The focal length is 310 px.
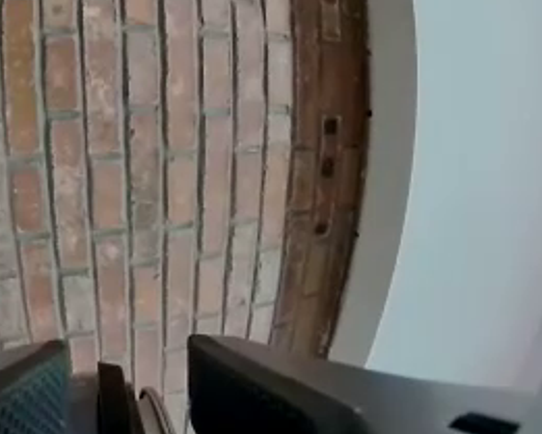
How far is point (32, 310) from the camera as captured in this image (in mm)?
388

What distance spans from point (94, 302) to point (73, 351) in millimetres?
109

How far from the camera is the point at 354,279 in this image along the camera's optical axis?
0.674 meters

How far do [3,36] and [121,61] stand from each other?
0.173m

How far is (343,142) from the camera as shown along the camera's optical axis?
0.631 m

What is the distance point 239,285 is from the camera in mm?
588

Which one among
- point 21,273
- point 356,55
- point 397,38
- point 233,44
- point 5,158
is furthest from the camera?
point 356,55

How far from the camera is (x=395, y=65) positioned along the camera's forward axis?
52.9cm

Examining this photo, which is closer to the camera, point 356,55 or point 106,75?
point 106,75

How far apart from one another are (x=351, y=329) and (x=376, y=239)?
0.192m

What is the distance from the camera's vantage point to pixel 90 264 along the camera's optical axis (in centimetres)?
42.3

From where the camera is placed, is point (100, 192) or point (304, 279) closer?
point (100, 192)

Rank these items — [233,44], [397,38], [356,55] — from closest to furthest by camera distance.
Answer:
[233,44], [397,38], [356,55]

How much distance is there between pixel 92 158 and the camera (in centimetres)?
38.4

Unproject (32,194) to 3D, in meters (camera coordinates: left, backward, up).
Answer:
(0.320, -0.347, 0.027)

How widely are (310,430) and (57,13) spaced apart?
487mm

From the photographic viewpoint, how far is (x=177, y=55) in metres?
0.416

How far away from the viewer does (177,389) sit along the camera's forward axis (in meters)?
0.589

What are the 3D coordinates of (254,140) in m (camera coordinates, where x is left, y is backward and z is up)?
(0.023, -0.524, 0.125)

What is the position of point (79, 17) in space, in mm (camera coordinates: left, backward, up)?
(235, -323, 277)

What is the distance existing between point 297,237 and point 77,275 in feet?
1.315

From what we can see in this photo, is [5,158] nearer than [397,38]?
Yes
